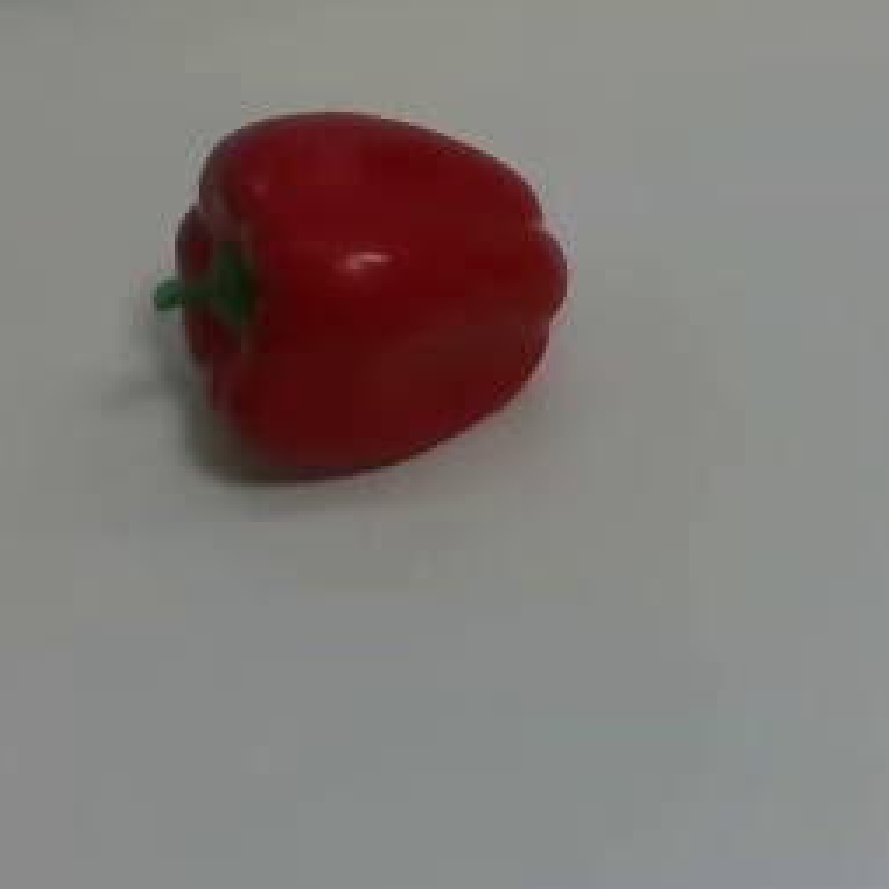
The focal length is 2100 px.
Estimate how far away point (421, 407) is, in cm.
51.5
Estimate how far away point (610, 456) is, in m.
0.53
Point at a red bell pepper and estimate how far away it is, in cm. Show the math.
Pixel: (369, 285)
Opposite edges: (197, 362), (528, 186)
Apparent size = √((528 − 197)² + (362 − 186)²) = 375 px
Physical size ≈ 9.0 cm
Depth = focal length × physical size / apparent size = 2100 × 9.0 / 375 = 50.4 cm
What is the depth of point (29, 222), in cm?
58.3
